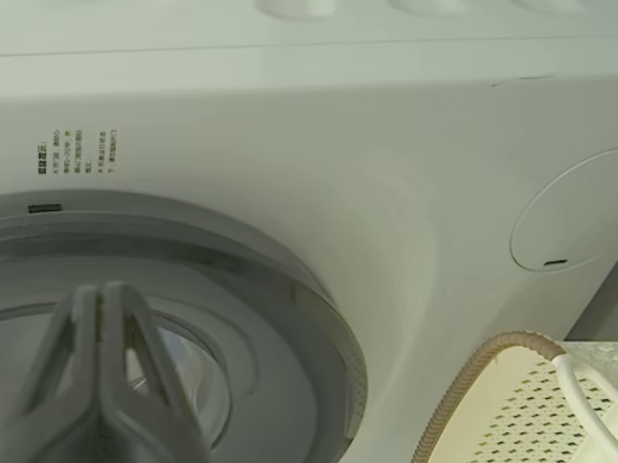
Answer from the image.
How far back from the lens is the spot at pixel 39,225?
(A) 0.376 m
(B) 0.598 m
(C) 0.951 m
(A)
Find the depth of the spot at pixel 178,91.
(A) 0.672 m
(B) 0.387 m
(B)
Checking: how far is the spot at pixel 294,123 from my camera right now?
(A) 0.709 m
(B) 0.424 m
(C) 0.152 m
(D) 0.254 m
(B)
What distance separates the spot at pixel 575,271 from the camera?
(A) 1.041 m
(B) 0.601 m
(B)
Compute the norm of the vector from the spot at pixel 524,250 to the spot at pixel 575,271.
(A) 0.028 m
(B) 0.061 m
(B)
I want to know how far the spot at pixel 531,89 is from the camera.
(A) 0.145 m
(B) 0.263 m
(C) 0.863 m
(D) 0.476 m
(D)
